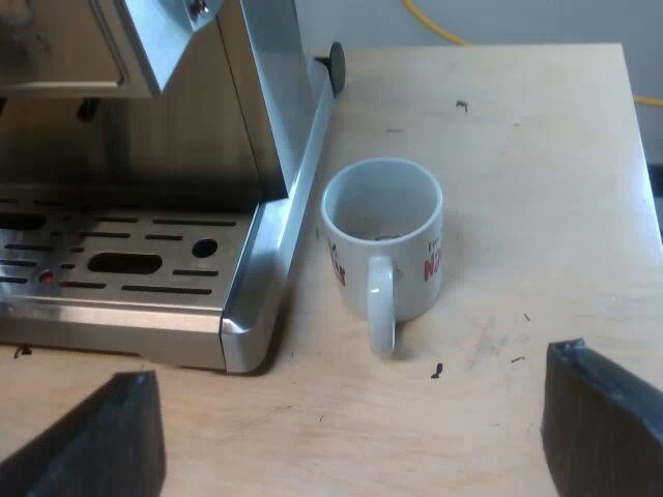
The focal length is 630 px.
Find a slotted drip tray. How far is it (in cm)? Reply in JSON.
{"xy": [124, 264], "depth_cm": 47.0}
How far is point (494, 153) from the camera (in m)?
0.579
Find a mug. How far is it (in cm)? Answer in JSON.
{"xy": [384, 243], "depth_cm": 40.1}
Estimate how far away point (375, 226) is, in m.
0.484
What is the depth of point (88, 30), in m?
0.279
